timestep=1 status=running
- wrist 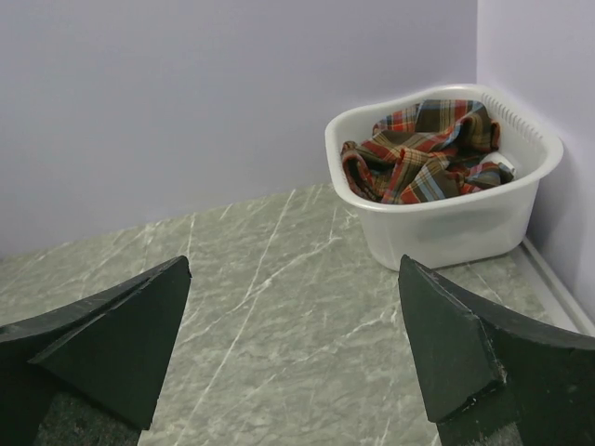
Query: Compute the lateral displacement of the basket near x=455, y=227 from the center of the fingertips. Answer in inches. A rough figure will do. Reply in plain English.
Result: I need to move sideways to line up with the basket near x=455, y=227, and the move is 8 in to the right.
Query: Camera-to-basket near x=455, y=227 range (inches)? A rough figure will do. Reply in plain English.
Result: The camera sees the basket near x=455, y=227 at a depth of 19 in.
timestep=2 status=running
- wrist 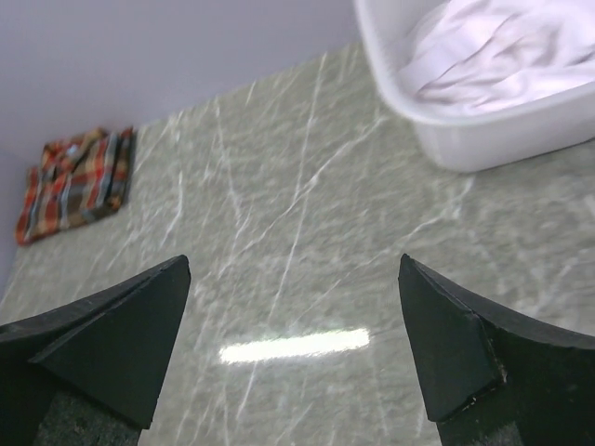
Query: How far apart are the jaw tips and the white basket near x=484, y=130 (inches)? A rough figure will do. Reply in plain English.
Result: The gap from the gripper tips to the white basket near x=484, y=130 is around 12 in.
